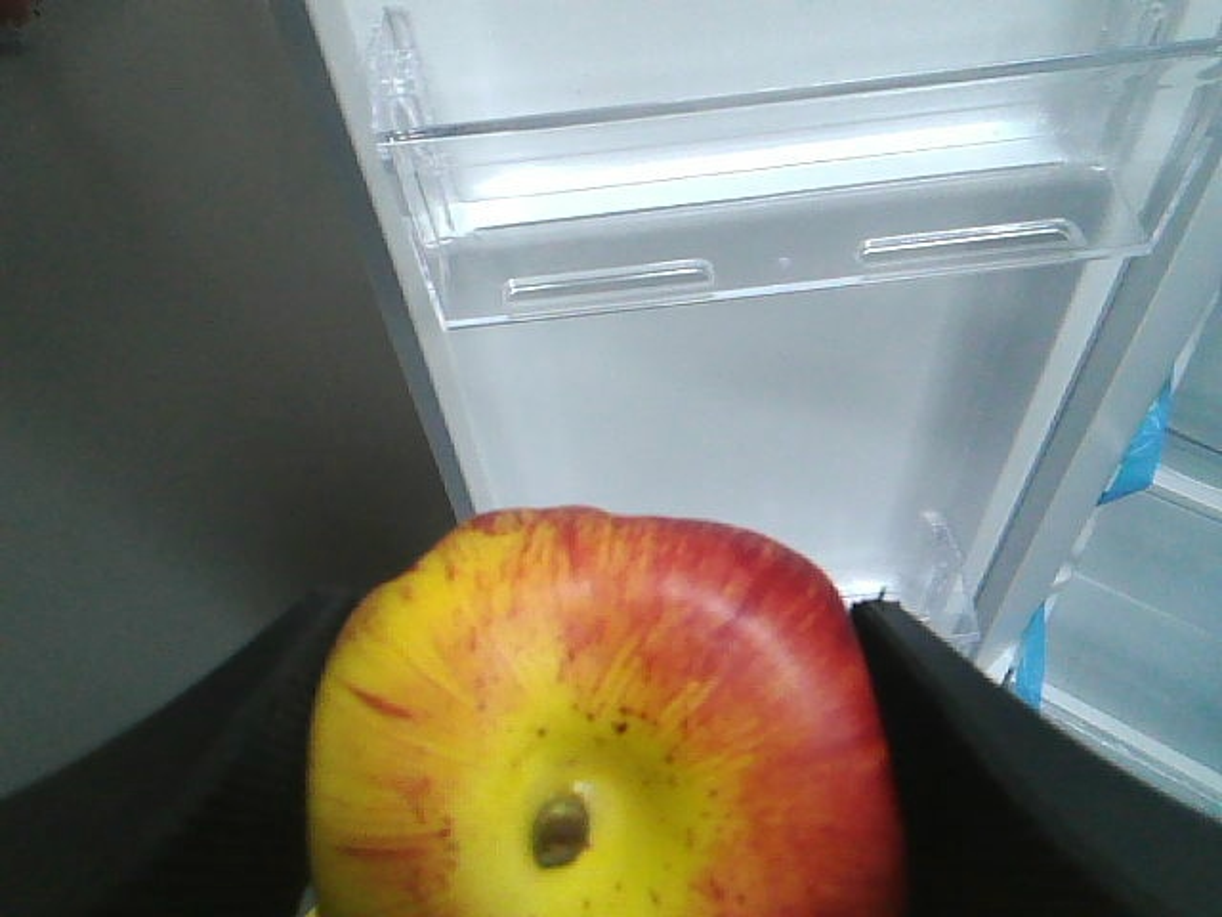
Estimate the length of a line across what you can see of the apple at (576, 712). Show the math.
Real size ≈ 5.6 cm
Opposite edges: (316, 712), (875, 712)
Size in pixels = 875 - 316 = 559 px
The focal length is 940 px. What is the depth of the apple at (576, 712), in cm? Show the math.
Distance from the camera = focal length · real size / size in pixels = 940 · 5.6 / 559 = 9.4 cm
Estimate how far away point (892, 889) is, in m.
0.091
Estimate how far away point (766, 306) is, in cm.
47.3
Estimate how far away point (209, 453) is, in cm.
177.9
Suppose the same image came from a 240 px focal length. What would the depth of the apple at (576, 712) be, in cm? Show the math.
Distance from the camera = focal length · real size / size in pixels = 240 · 5.6 / 559 = 2.4 cm
